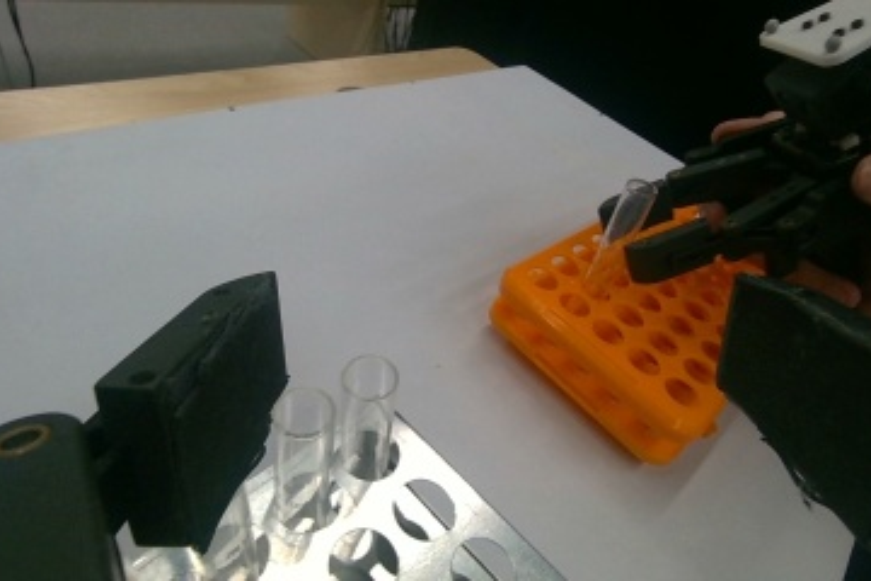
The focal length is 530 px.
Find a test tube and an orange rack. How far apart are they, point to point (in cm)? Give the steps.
Test tube: pixel (366, 376), depth ≈ 14.3 cm
Orange rack: pixel (623, 344), depth ≈ 26.7 cm
Offset across the image ≈ 11.1 cm
Depth offset = 26.7 − 14.3 = 12.4 cm
Straight-line distance = √(offset across the image² + depth offset²) = √(11.1² + 12.4²) = 16.6 cm
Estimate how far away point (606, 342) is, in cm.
26.4
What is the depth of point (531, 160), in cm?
49.0
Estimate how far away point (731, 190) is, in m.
0.280
